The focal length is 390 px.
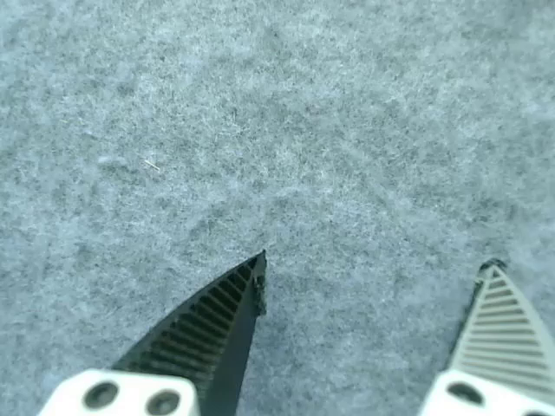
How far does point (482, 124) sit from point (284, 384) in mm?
109

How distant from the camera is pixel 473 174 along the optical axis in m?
0.13

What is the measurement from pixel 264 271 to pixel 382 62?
81 millimetres

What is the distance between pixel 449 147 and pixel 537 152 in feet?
0.09

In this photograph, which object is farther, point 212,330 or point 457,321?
point 457,321

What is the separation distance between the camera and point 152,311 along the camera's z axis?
0.455 ft

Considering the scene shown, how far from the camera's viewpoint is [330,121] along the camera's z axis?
0.444ft

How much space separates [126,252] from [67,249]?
0.88 inches

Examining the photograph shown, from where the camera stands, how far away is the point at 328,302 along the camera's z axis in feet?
0.43

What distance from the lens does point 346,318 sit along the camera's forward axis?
13.2 cm

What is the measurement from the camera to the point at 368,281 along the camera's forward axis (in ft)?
0.43

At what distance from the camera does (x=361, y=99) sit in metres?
0.14

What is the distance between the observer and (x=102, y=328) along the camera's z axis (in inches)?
5.50

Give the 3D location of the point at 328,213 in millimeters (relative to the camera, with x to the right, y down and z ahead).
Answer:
(18, 2, 134)

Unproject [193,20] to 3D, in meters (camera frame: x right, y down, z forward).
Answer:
(-0.030, -0.068, 0.143)

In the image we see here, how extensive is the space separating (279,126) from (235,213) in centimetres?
3.4

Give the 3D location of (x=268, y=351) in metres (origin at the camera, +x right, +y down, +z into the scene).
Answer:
(-0.003, 0.049, 0.134)

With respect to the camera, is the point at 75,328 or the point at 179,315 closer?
the point at 179,315

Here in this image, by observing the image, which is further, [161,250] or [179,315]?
[161,250]

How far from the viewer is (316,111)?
136 mm

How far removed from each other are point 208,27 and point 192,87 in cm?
2.2
